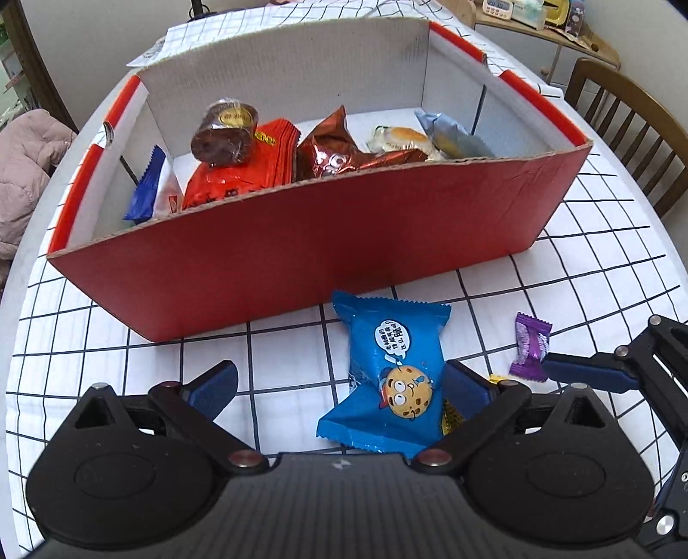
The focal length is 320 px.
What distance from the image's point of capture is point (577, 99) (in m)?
0.602

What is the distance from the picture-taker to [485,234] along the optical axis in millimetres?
172

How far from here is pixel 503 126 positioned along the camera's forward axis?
0.628ft

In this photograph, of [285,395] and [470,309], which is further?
[470,309]

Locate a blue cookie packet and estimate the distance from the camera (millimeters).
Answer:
(394, 379), 144 millimeters

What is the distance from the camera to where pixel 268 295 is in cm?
16.9

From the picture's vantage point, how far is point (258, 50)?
218 mm

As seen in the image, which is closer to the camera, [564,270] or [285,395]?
[285,395]

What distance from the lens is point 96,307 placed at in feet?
0.665

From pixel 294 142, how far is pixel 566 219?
0.238m

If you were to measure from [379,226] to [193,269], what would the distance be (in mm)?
83

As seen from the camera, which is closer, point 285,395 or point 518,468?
point 518,468

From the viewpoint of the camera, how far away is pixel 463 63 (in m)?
0.201

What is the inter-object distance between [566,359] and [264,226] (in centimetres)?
15.8

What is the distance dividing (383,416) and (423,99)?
0.311 metres

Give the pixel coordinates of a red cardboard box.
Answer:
(300, 262)

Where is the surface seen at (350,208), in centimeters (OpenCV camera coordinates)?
(0.4, -3.0, 12.0)

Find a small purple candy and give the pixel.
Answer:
(531, 343)

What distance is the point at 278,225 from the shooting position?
11.9 cm

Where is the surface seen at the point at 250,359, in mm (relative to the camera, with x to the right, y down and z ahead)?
(-54, 44, 184)

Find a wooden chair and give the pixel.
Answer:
[623,129]

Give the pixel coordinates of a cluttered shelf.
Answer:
(538, 16)

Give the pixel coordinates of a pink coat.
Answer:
(26, 171)
